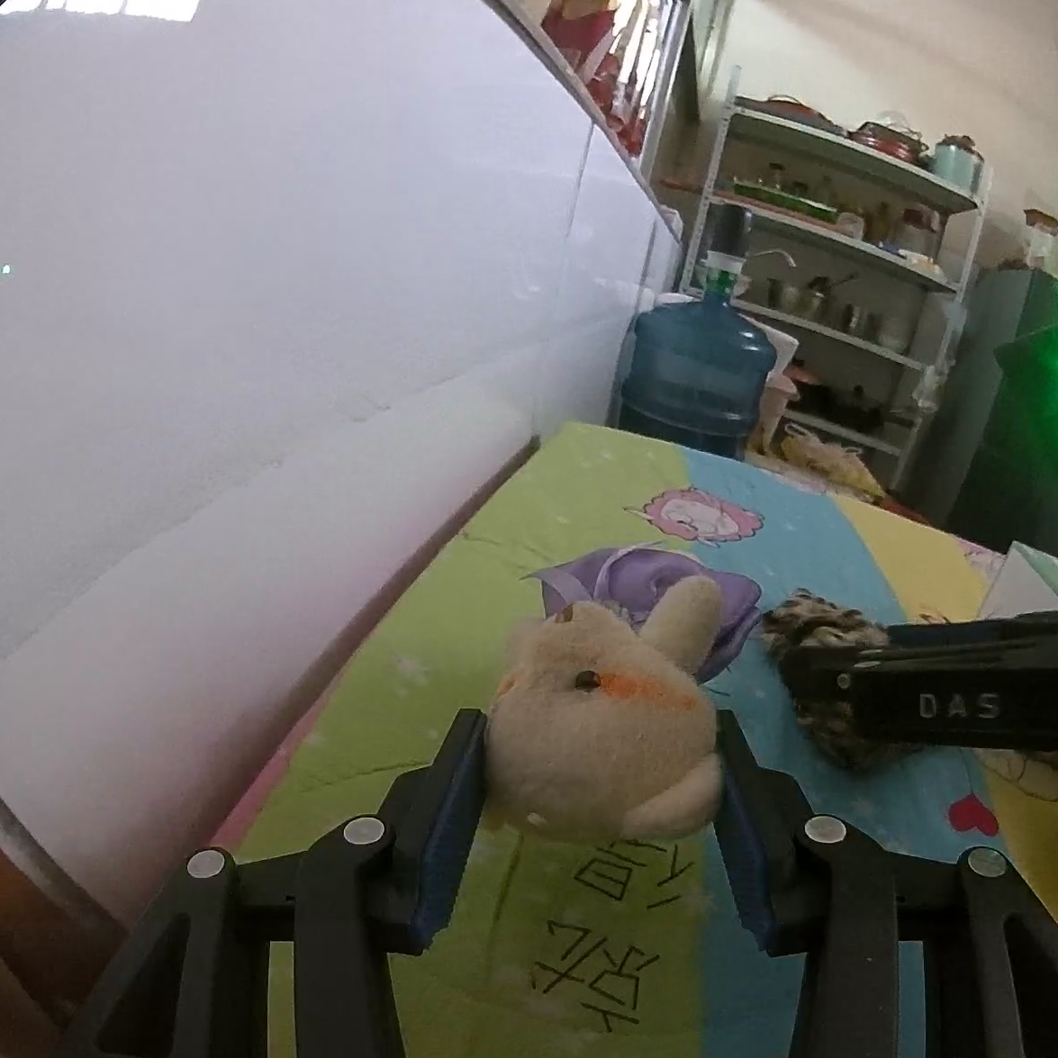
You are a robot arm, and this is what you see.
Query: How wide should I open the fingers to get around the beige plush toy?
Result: 44 millimeters
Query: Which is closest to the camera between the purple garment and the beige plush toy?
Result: The beige plush toy
